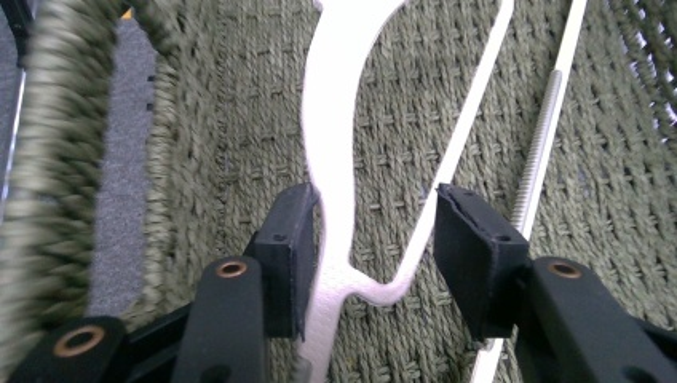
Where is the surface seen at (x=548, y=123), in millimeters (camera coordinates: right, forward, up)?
(113, 186, 37)

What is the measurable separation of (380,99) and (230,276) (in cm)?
15.2

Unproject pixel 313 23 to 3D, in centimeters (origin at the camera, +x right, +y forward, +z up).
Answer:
(-1.5, 20.8, 10.1)

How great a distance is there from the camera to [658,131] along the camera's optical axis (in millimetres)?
200

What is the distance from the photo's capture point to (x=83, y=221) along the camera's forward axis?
62 millimetres

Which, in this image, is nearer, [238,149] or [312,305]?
[312,305]

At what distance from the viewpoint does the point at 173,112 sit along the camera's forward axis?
0.374 ft

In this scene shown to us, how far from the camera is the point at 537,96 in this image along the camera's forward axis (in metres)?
0.202

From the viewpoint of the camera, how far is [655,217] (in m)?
0.185

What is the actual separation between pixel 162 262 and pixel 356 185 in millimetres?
104

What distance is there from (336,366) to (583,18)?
0.256 meters

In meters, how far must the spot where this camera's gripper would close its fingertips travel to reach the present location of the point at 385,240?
0.064

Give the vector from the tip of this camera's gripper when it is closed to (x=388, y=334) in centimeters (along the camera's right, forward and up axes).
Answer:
(1.4, 4.7, -5.9)

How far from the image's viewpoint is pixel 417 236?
17.4cm

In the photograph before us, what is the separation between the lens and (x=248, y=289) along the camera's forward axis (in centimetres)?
6.3

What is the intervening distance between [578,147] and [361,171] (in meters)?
0.125

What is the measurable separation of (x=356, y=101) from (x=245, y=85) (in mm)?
63

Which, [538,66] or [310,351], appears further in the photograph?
[538,66]

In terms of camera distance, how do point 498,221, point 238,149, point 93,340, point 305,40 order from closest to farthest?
point 93,340, point 498,221, point 238,149, point 305,40

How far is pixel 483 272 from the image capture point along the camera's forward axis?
76mm

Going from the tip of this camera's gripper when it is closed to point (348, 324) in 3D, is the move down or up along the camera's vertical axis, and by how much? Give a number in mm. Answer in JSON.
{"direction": "down", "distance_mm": 55}

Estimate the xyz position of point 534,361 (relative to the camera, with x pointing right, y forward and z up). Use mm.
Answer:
(38, 67, -33)

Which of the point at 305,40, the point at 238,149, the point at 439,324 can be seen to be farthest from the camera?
the point at 305,40

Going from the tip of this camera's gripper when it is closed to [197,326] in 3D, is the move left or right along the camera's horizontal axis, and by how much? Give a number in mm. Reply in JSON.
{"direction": "left", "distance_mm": 32}

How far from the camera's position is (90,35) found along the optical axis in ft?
0.217

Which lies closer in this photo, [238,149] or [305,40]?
[238,149]

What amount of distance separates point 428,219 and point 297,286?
0.114 meters
